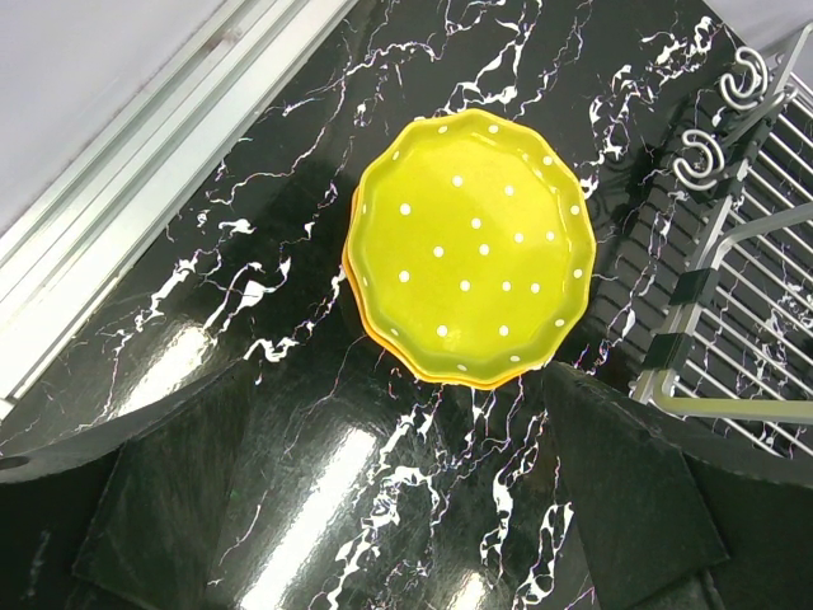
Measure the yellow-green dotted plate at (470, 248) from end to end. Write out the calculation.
Actual size ≈ 19.5 cm
Opposite edges: (449, 382), (491, 114)
Size in pixels = √((491 - 449)² + (382 - 114)²) = 271 px
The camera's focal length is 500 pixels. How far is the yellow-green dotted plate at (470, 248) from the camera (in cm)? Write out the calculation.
Distance from the camera = focal length × actual size / size in pixels = 500 × 19.5 / 271 = 36.0 cm
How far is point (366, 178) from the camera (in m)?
0.327
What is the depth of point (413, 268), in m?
0.354
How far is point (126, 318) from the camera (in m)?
0.321
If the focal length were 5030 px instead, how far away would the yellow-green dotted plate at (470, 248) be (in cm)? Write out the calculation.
Distance from the camera = focal length × actual size / size in pixels = 5030 × 19.5 / 271 = 361.9 cm
